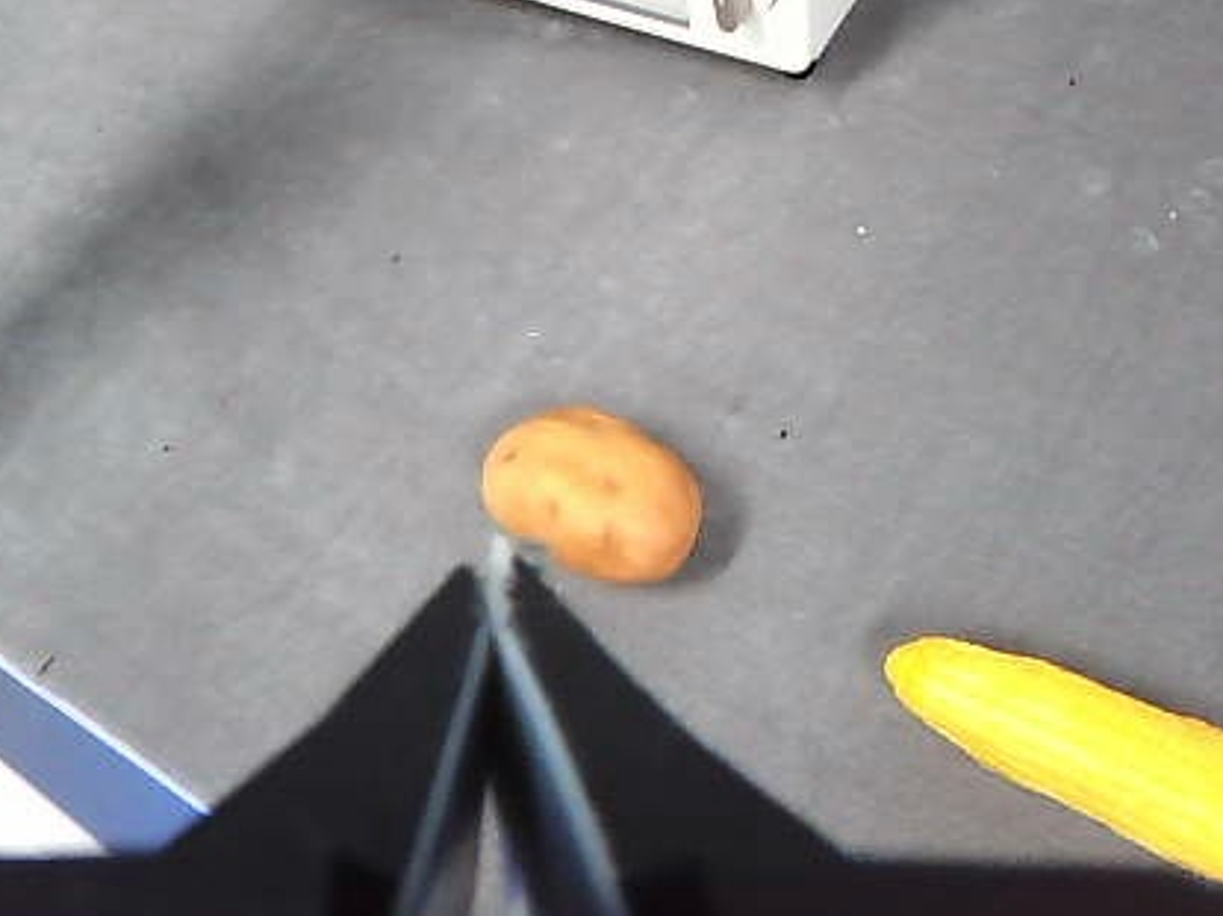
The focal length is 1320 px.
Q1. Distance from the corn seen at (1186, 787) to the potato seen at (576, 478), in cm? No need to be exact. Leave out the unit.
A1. 23

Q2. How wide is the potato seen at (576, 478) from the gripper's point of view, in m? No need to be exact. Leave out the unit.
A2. 0.06

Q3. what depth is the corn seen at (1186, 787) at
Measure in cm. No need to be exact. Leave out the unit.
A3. 42

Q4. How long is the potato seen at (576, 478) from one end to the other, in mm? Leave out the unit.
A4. 87

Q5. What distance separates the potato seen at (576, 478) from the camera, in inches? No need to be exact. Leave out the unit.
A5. 20

